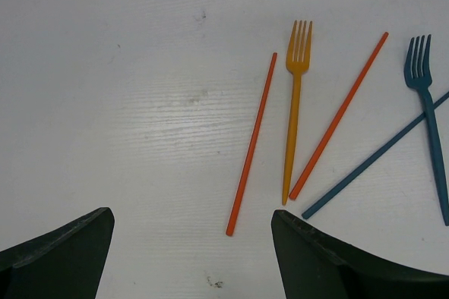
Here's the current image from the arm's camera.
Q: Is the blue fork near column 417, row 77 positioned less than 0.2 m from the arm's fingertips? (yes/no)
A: No
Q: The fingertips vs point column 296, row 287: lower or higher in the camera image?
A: The fingertips are higher in the camera image.
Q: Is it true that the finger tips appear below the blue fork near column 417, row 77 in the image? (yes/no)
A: Yes.
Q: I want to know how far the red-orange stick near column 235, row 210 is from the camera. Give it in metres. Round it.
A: Around 0.29 m.
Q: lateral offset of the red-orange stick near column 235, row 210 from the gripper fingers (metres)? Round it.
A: Around 0.04 m to the right.
